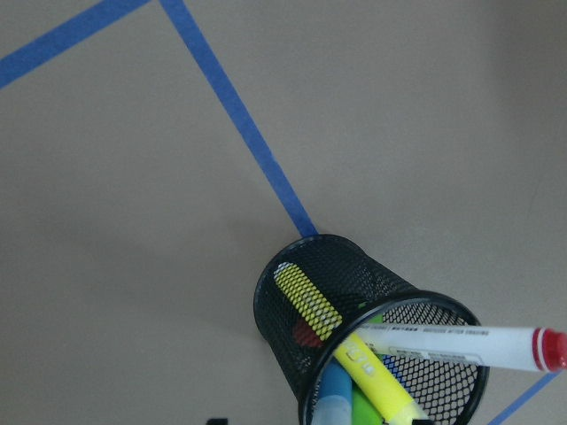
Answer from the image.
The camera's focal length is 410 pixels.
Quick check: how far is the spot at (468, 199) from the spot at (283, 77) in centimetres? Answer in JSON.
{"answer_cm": 15.3}

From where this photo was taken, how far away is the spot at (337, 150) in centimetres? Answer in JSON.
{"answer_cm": 24.2}

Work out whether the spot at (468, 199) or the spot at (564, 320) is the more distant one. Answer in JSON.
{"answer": "spot at (564, 320)"}

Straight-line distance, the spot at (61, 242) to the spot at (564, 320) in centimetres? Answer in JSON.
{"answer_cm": 37.7}

